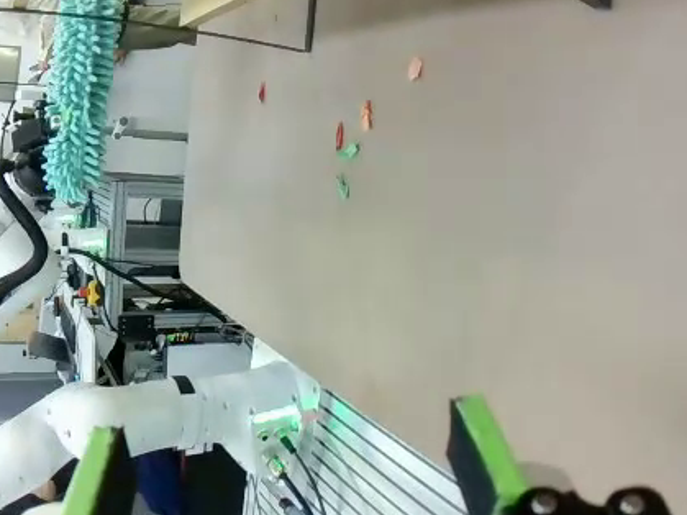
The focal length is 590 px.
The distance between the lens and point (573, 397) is 15.0 inches.
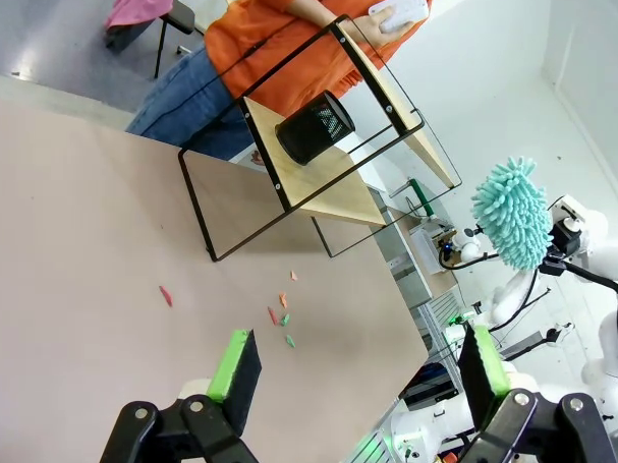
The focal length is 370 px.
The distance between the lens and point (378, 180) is 81.3 inches.
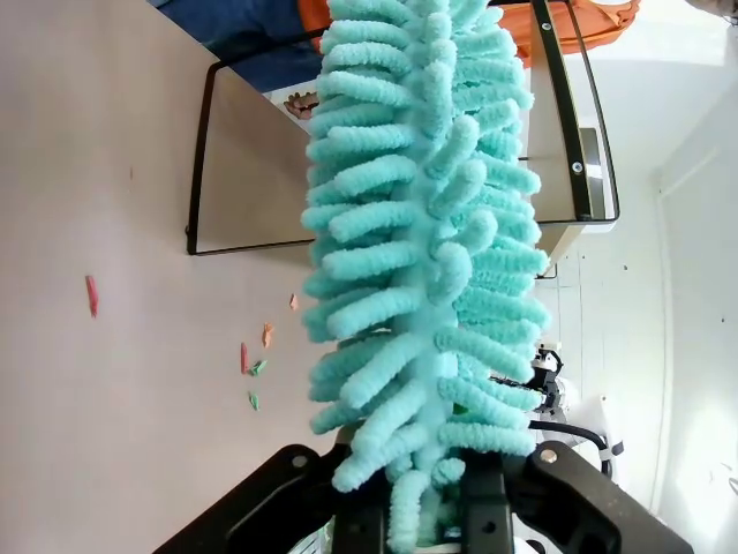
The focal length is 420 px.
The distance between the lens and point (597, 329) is 122.5 inches.
